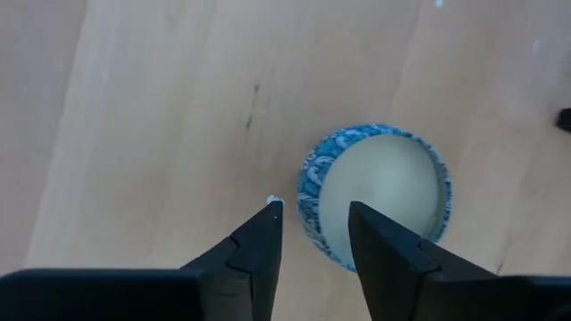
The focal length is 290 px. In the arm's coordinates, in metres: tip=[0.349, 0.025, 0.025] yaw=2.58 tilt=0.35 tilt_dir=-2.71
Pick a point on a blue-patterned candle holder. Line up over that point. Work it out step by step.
Blue-patterned candle holder: pixel (375, 196)
Going straight down, the gripper lands at: (314, 213)
Offset right in the picture ≈ 0.025 m
Offset up in the picture ≈ 0.006 m
Picture right, in the arm's axes = (cos(yaw), sin(yaw)) = (cos(2.58), sin(2.58)) = (-0.846, 0.533)
Picture up, in the arm's axes = (-sin(yaw), cos(yaw)) = (-0.533, -0.846)
Move = offset right × picture right + offset up × picture up = 0.025 × (-0.846, 0.533) + 0.006 × (-0.533, -0.846) = (-0.024, 0.008) m
Goal = tip + move = (0.349, 0.025) + (-0.024, 0.008) = (0.325, 0.033) m
Length of the move = √((-0.024)² + 0.008²) = 0.025 m
Lined up before moving (within 0.02 m)? 0.025 ≥ 0.02, so no
